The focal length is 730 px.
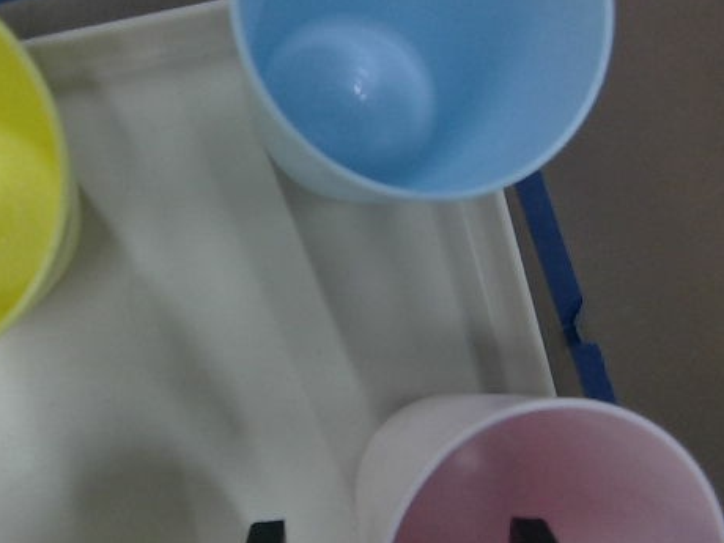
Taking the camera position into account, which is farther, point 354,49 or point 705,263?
point 705,263

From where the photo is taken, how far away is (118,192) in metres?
0.21

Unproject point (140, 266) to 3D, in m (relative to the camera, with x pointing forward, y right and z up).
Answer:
(0.209, -0.064, 0.001)

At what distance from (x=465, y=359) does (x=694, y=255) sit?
0.299ft

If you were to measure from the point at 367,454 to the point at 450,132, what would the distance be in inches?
3.84

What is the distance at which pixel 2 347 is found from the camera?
7.94 inches

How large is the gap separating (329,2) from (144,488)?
149 mm

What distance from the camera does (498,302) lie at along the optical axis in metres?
0.23

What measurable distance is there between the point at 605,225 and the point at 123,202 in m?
0.15

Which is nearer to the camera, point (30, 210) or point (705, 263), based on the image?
point (30, 210)

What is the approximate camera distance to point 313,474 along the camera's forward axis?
0.22m

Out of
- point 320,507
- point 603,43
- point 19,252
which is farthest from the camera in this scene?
point 320,507

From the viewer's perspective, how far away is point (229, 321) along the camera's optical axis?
0.705 ft

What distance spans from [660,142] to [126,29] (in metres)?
0.17

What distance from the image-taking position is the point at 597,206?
0.25 metres

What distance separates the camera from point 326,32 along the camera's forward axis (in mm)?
219

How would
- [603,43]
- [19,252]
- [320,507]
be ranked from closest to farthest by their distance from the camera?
1. [603,43]
2. [19,252]
3. [320,507]

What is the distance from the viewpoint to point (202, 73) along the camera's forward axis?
0.21 meters

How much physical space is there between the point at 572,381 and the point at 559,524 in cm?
5.2

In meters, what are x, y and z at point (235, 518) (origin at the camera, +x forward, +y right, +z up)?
(0.216, -0.038, -0.074)

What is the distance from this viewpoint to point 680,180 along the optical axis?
25.4cm

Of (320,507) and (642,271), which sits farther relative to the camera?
(642,271)

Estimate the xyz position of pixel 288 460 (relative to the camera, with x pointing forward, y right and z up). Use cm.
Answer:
(22.0, -2.2, -5.7)
